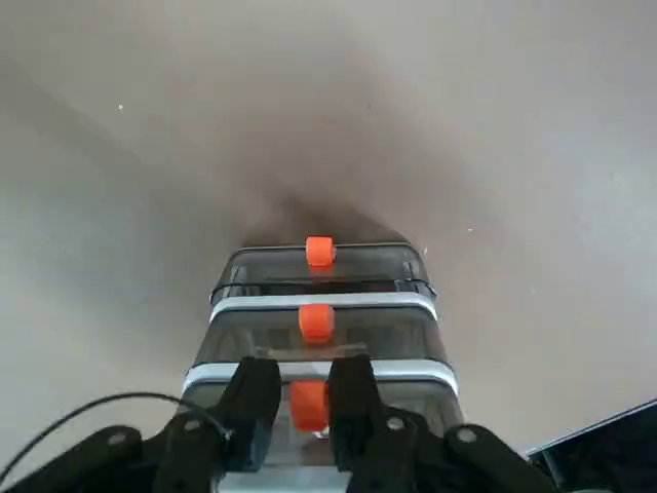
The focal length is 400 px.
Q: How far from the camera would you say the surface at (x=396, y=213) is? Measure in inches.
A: 9.9
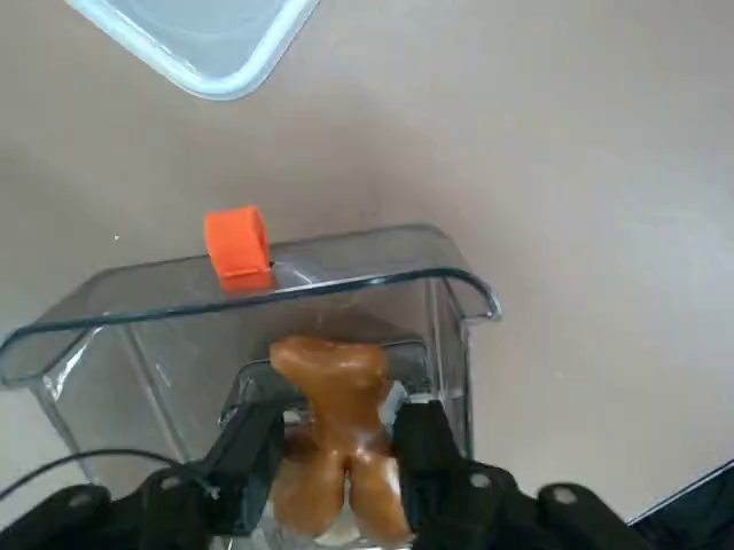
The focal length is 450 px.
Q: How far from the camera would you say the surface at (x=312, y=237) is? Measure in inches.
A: 9.9
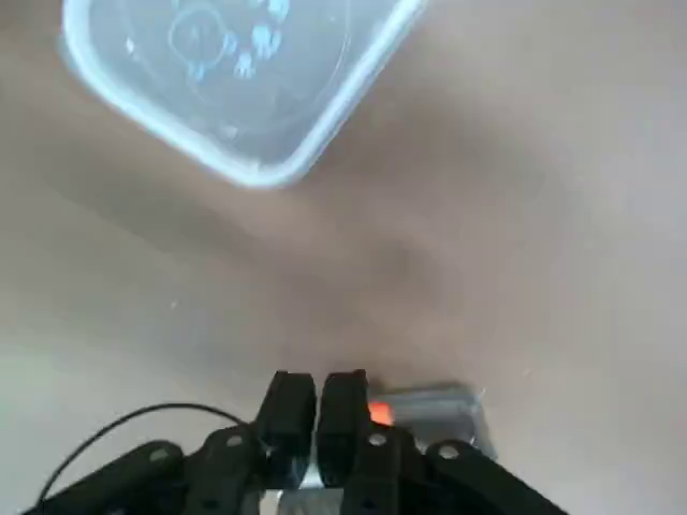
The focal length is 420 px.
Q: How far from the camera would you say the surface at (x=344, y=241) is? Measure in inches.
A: 8.5
